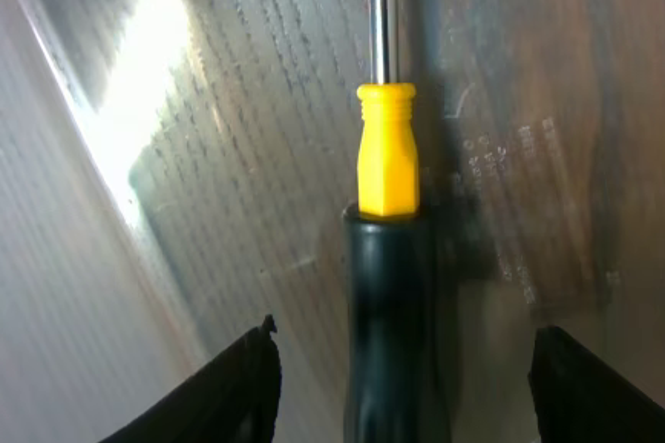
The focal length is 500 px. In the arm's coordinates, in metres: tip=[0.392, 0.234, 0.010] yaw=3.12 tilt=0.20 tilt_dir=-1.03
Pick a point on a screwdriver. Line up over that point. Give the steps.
Screwdriver: at (396, 416)
Where the gripper would land: (402, 366)
Offset right in the picture ~ -0.001 m
Offset up in the picture ~ -0.010 m
Picture right, in the arm's axes = (cos(yaw), sin(yaw)) = (cos(3.12), sin(3.12)) = (-1.000, 0.022)
Picture up, in the arm's axes = (-sin(yaw), cos(yaw)) = (-0.022, -1.000)
Move = offset right * picture right + offset up * picture up = -0.001 * (-1.000, 0.022) + (-0.010) * (-0.022, -1.000) = (0.001, 0.010) m
Target = tip + move = (0.392, 0.234) + (0.001, 0.010) = (0.393, 0.244) m
Length of the move = sqrt(0.001**2 + 0.010**2) = 0.010 m
Already lined up (within 0.02 m)? 0.010 < 0.02, so yes
